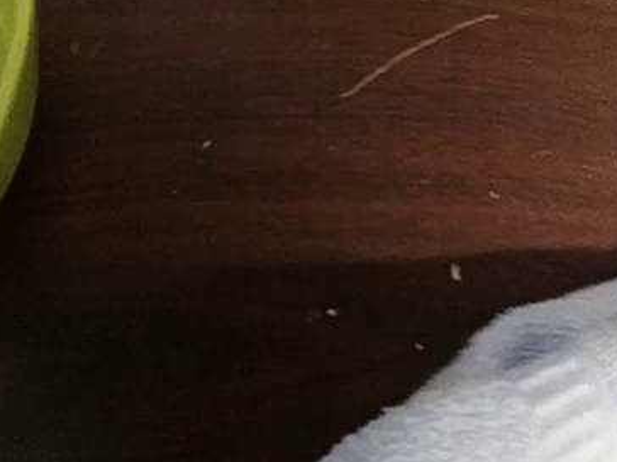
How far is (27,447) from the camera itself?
126 millimetres

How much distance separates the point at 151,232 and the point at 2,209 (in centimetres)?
4.0

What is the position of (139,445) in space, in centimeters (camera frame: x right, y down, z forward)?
(-4.2, 5.3, 13.0)

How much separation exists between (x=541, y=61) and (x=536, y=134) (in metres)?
0.024

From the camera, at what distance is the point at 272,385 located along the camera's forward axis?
0.136m

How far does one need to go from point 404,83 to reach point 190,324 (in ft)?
0.275

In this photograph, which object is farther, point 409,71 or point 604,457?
point 409,71

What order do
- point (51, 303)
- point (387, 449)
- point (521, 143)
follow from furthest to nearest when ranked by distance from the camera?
point (521, 143) → point (51, 303) → point (387, 449)

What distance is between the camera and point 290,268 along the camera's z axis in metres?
0.140

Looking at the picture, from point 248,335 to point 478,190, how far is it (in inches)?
2.83

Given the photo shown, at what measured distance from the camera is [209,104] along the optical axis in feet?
0.464

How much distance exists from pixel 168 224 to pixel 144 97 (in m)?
0.034

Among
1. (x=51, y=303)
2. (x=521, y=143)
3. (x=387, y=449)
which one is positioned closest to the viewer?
(x=387, y=449)

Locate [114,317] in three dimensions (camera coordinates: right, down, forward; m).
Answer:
(-0.048, 0.021, 0.133)

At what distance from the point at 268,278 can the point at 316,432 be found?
41 millimetres

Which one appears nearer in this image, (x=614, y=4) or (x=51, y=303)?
(x=51, y=303)

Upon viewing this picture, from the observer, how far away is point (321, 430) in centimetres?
13.7

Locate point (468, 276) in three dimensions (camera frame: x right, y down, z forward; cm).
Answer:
(4.2, 1.2, 14.6)

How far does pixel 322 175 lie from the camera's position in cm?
14.4

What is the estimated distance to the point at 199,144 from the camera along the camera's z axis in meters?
0.140

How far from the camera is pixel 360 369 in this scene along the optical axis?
5.50 inches

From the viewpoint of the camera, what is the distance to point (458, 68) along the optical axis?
15.2 cm
